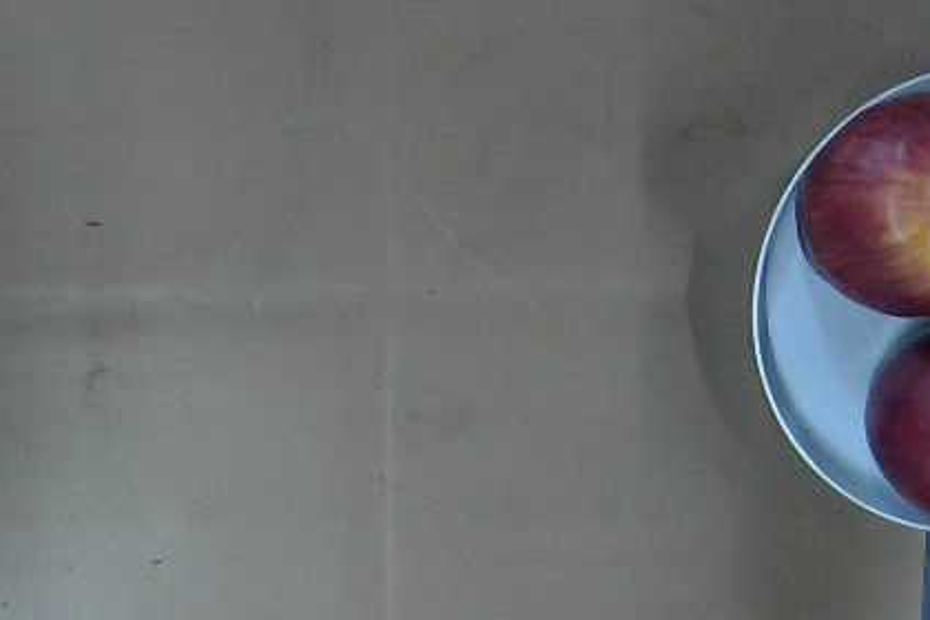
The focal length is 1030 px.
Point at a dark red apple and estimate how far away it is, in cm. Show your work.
Position in the image: (915, 193)
Edge pixels: (911, 94), (911, 315)
Span in the image = 315 - 94 = 221 px
Real span ~ 7.8 cm
Depth = focal length * real span / span in the image = 1030 * 7.8 / 221 = 36.4 cm
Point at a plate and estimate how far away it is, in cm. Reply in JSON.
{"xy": [820, 346], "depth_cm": 41.4}
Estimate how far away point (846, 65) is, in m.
0.411
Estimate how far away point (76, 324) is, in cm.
42.1
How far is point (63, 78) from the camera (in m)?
0.409
